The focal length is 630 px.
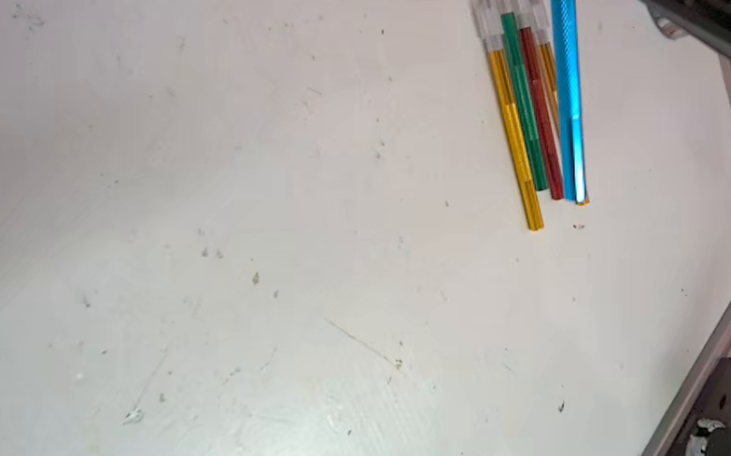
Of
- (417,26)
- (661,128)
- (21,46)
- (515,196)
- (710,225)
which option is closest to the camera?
(21,46)

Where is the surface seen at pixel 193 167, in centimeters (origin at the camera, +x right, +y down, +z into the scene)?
(-5.5, -2.0, 22.6)

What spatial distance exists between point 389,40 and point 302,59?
49 millimetres

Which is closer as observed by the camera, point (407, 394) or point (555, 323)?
point (407, 394)

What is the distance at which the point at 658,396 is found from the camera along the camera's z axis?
0.41 metres

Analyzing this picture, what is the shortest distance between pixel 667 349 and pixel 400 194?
26.2 centimetres

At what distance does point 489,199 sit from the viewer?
318 mm

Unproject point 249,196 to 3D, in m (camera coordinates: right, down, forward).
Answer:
(-0.039, -0.011, 0.237)

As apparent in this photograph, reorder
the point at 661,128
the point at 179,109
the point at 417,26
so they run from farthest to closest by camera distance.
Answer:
the point at 661,128
the point at 417,26
the point at 179,109

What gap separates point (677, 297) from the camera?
43.8 cm

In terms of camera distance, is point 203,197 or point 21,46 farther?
point 203,197

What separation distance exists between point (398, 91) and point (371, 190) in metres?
0.05

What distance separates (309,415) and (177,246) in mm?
76

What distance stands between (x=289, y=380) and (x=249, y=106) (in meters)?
0.10

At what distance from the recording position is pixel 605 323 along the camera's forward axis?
0.37m

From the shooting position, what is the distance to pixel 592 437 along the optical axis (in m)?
0.35

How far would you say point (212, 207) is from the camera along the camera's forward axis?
0.23 meters

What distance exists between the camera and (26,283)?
0.636 feet

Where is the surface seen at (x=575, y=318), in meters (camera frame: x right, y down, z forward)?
(0.126, 0.050, 0.355)

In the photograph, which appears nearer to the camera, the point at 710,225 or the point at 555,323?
the point at 555,323

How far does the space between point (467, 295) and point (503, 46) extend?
13.0cm

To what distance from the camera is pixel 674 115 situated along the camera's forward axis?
0.47 m

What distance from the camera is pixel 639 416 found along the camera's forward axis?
0.39 meters
